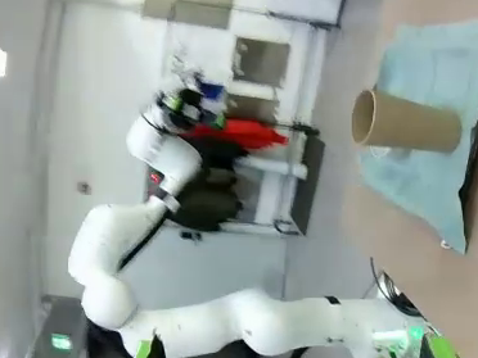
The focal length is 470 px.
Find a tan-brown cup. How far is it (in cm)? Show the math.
Position in the image: (387, 119)
Opposite edges: (405, 146), (408, 101)
Size in pixels = √((408 - 405)² + (146 - 101)²) = 45 px
Actual size ≈ 6.6 cm
Distance = focal length · actual size / size in pixels = 470 · 6.6 / 45 = 68.9 cm
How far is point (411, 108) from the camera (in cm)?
65.0
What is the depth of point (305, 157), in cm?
425.3
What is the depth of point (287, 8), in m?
3.723
